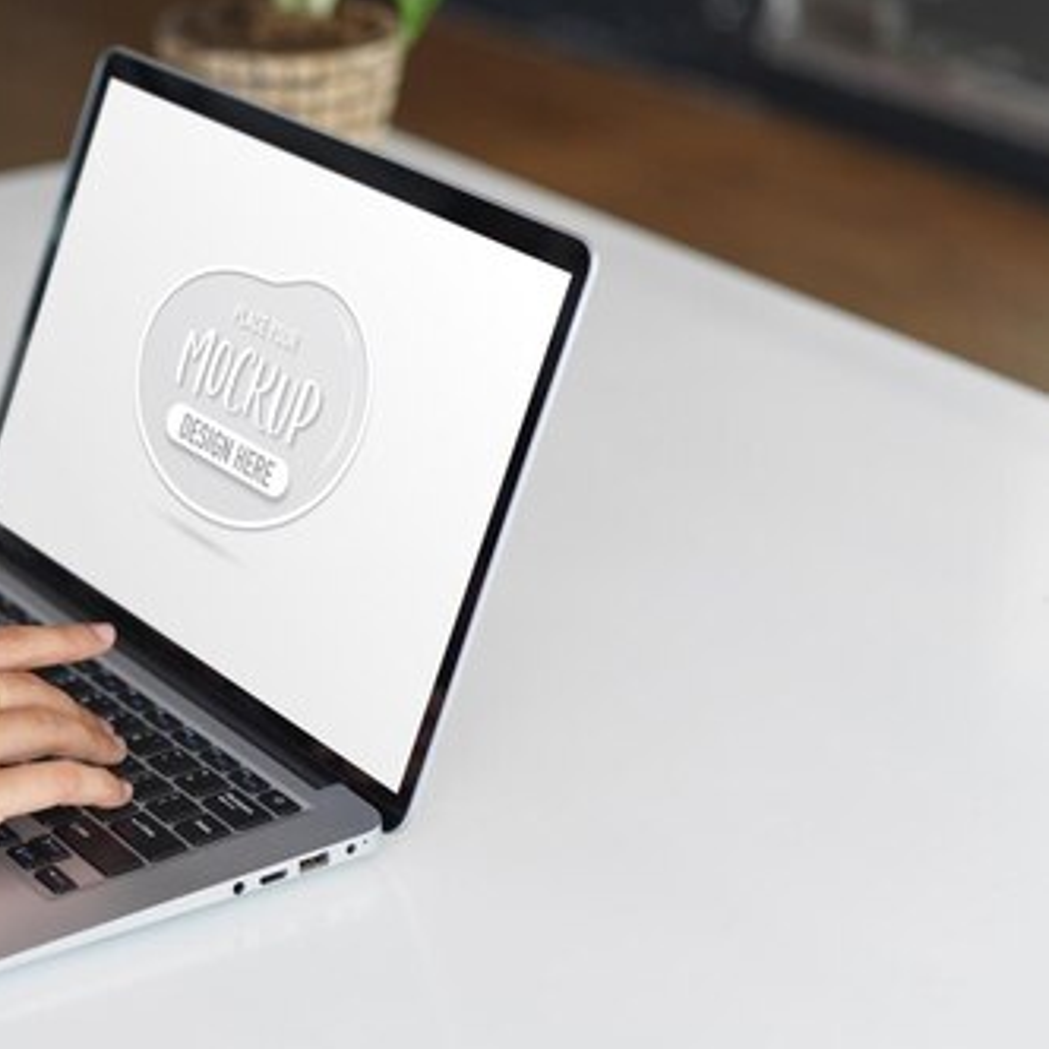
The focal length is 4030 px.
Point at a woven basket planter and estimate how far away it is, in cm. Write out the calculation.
Pixel: (292, 61)
Opposite edges: (156, 30), (399, 83)
Apparent size = sqrt((399 - 156)^2 + (83 - 30)^2) = 249 px
True size ≈ 11.9 cm
Distance = focal length * true size / apparent size = 4030 * 11.9 / 249 = 192.6 cm
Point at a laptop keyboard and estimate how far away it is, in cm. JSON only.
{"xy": [150, 731], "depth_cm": 142.8}
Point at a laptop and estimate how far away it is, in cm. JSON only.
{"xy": [200, 526], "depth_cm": 146.3}
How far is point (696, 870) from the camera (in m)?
1.37
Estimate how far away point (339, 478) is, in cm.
140.9
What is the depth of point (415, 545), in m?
1.38
